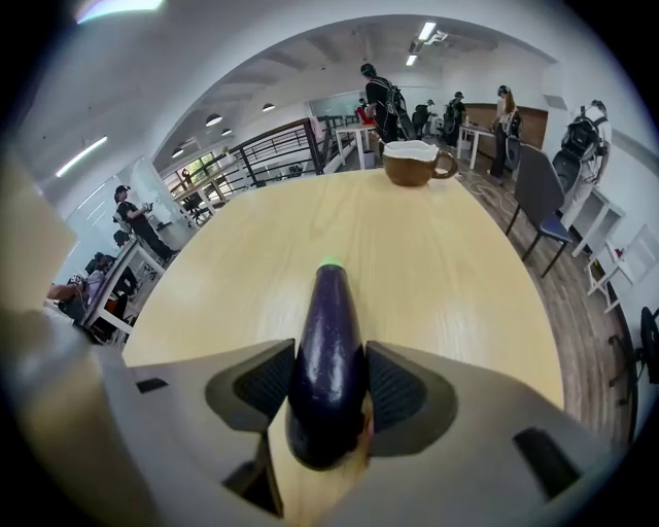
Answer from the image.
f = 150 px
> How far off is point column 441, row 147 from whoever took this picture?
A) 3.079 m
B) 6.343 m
A
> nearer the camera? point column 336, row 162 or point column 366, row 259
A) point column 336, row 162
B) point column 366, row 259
B
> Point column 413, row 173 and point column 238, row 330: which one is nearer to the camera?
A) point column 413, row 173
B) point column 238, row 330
B
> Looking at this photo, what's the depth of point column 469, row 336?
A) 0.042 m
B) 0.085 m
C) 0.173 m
B
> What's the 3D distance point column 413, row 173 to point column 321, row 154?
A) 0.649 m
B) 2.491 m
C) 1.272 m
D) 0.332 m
B
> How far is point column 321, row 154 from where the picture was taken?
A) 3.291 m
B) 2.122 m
B
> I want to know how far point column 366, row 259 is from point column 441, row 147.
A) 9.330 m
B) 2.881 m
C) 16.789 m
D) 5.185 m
D
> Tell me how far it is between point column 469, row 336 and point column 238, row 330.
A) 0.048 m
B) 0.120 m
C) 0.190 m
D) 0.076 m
C
